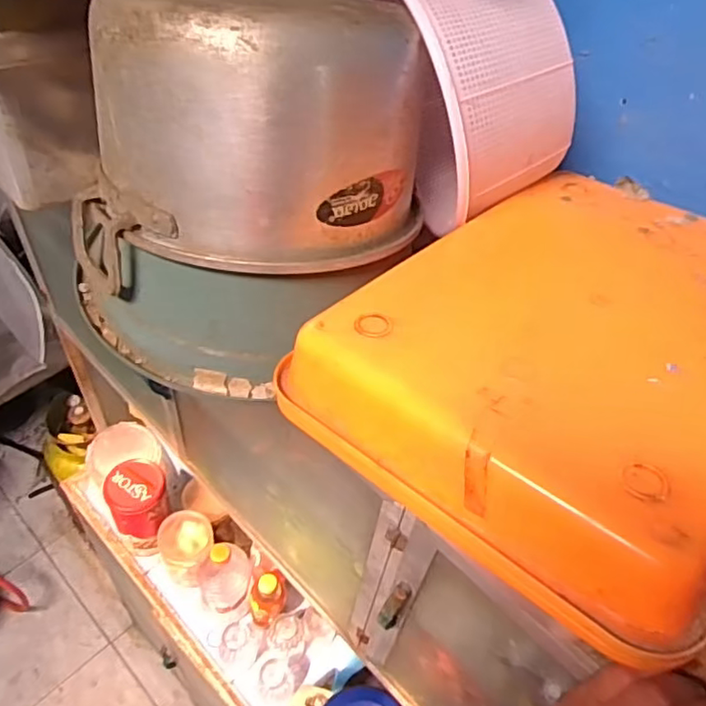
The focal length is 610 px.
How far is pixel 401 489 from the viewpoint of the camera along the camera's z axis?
13.42 inches

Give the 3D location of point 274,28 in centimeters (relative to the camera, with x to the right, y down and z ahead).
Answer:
(-4.3, -17.8, 33.6)

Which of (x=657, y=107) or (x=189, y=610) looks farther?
(x=189, y=610)

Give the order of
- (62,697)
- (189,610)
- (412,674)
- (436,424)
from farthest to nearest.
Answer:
(62,697)
(189,610)
(412,674)
(436,424)

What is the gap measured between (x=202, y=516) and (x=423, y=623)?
655 mm

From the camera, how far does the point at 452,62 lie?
1.322 ft

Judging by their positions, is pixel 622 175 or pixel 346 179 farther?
pixel 622 175

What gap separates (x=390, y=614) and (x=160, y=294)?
31.4 cm

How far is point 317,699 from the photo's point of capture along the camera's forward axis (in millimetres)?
860

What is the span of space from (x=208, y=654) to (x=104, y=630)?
3.242ft

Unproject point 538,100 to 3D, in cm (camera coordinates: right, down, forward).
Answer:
(13.0, -17.7, 43.0)

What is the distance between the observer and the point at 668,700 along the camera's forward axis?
31.5 centimetres

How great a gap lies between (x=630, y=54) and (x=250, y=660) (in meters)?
1.00

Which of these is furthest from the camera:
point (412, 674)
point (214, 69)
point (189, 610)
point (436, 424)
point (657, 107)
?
point (189, 610)

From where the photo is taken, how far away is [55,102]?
0.52 meters

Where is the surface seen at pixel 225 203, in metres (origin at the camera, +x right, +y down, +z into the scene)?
(-0.080, -0.094, 0.384)

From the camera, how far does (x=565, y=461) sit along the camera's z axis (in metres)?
0.29

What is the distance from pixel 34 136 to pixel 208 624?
855 mm

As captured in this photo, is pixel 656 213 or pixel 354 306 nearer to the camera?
pixel 354 306

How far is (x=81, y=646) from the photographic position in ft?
6.00

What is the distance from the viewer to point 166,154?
0.38 m

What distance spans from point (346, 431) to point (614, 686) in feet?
0.66

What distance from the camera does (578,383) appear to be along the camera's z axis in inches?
13.19
